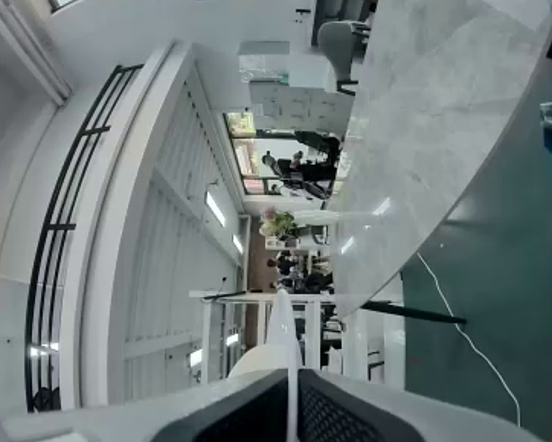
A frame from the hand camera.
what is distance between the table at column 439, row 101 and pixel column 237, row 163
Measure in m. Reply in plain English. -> roughly 5.33 m
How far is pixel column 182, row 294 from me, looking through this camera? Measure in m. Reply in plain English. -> It's roughly 3.44 m from the lens.
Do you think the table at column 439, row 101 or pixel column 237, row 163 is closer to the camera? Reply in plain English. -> The table at column 439, row 101 is in front.
